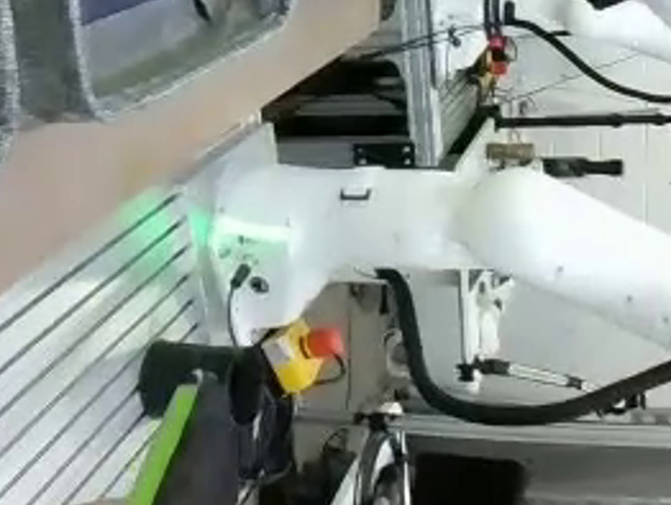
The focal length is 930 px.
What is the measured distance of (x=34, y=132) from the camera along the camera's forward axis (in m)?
0.511

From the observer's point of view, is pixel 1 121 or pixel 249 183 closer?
pixel 1 121

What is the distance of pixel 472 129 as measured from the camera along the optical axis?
7.898ft

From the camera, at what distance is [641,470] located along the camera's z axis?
11.043 ft

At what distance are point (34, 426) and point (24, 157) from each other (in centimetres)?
31.6

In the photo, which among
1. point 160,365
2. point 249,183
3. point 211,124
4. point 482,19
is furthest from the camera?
point 482,19

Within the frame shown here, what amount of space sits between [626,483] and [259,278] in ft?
8.866

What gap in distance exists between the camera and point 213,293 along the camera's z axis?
40.25 inches

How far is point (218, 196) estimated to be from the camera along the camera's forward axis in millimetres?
1023

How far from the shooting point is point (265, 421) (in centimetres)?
112.4

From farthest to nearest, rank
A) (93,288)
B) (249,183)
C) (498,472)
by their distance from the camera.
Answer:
(498,472) → (249,183) → (93,288)

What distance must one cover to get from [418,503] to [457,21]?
1.427 meters

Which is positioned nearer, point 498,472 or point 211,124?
point 211,124

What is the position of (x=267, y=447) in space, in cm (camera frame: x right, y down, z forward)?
(-8.7, 24.5, 115.5)

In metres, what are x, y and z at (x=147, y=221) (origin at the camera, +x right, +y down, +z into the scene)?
(-0.187, -0.028, 0.910)

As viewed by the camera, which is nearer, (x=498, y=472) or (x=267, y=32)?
(x=267, y=32)

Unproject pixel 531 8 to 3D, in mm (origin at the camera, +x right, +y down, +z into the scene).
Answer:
(450, -560, 2063)

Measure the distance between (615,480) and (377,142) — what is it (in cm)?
190.6

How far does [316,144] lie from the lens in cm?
217.4

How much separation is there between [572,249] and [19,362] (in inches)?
20.16

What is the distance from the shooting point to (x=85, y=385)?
0.816 m

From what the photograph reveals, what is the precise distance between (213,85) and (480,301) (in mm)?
1656

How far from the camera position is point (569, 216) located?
2.899ft
